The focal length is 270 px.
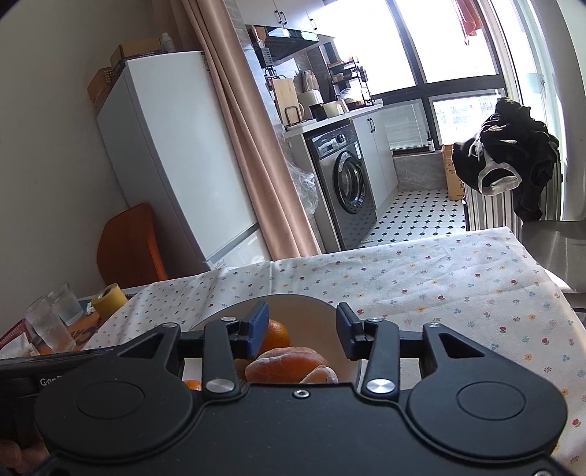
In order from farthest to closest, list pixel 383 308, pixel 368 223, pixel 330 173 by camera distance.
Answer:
pixel 368 223
pixel 330 173
pixel 383 308

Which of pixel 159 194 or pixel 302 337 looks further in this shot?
pixel 159 194

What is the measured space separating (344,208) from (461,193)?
3.636ft

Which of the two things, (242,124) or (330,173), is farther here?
(330,173)

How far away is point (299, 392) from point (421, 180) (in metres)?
2.734

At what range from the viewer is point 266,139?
1168mm

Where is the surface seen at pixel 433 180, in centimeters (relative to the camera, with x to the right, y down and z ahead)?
(126.7, -58.8, 235.1)

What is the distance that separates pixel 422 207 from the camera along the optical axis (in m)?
2.161

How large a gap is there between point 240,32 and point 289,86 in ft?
1.695

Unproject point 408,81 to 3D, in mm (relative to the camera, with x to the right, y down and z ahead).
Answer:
(1015, -1522, 2116)

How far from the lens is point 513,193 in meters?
0.778

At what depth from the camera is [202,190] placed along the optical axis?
1003 mm

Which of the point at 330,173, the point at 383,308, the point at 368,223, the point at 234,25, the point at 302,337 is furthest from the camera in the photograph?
the point at 368,223

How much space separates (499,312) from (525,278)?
64 mm

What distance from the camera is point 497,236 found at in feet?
1.008

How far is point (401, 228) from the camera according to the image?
1950 millimetres

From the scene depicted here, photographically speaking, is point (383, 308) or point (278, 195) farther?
point (278, 195)

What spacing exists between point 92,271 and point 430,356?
1.469 m

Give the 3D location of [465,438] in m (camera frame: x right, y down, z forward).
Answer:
(0.031, 0.037, 0.034)

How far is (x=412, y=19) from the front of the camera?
169.0cm

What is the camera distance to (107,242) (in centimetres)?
108.3

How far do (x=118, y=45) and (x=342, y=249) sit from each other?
1979 millimetres

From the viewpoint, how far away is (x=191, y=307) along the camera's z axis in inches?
16.12
